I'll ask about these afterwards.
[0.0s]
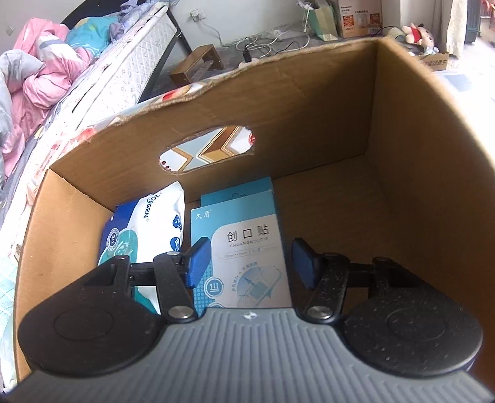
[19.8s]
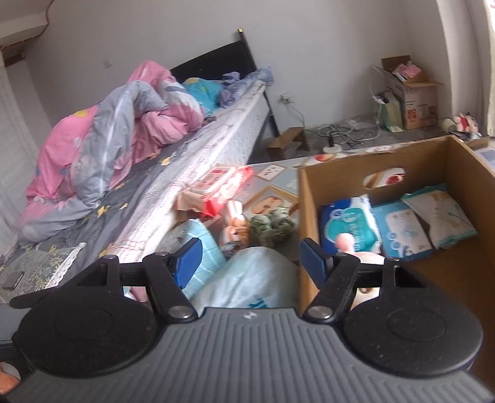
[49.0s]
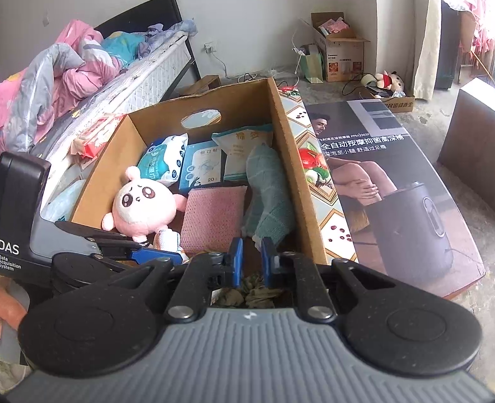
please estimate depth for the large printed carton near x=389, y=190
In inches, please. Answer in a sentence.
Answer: I'd estimate 14.9 inches.
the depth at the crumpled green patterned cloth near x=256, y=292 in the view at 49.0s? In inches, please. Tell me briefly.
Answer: Roughly 9.5 inches from the viewpoint.
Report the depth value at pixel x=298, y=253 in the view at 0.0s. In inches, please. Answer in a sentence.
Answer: It's roughly 4.4 inches from the lens.
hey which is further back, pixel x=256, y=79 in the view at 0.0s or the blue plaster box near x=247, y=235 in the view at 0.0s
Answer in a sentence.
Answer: The blue plaster box near x=247, y=235 in the view at 0.0s is the more distant one.
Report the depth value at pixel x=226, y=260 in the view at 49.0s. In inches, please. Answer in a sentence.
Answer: I'd estimate 4.3 inches.
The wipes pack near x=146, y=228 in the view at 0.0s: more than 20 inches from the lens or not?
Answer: no
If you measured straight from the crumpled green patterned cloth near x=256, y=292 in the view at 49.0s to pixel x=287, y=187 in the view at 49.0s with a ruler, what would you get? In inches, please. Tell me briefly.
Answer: 4.7 inches or so.
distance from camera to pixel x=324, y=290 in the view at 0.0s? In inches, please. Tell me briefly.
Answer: 2.7 inches, roughly.
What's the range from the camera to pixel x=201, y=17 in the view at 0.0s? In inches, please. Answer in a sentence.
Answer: The depth is 51.3 inches.
